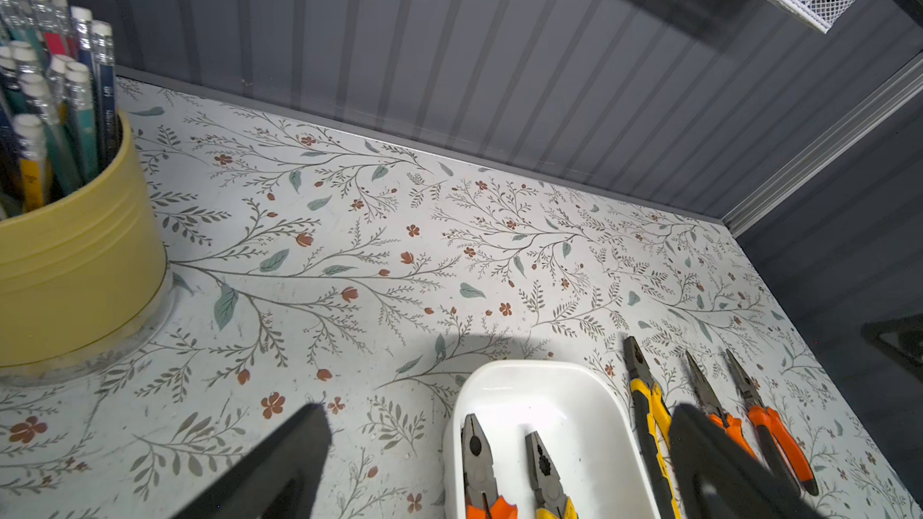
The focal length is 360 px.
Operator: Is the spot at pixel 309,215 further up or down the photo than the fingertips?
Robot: up
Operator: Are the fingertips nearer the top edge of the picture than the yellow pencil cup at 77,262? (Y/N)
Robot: N
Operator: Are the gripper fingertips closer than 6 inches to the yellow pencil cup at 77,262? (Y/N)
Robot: N
